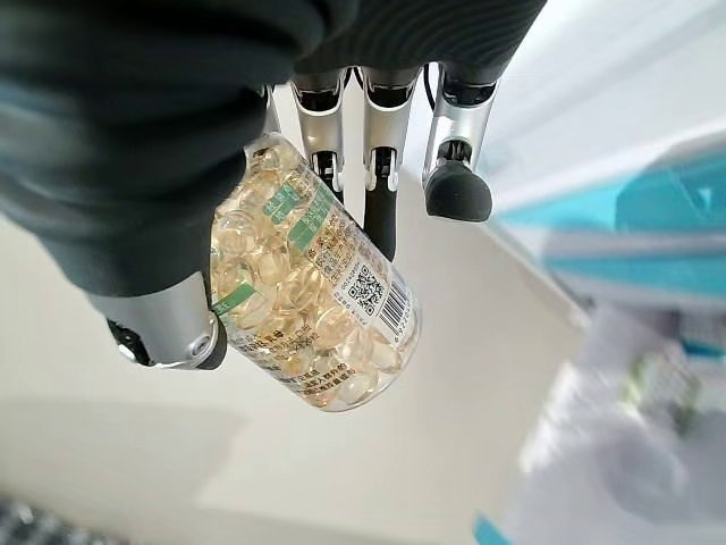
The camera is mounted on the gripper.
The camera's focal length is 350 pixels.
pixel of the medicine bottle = [312, 308]
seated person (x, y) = not in frame
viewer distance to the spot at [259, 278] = 8.9 centimetres
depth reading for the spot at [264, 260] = 9.0 centimetres
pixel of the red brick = not in this picture
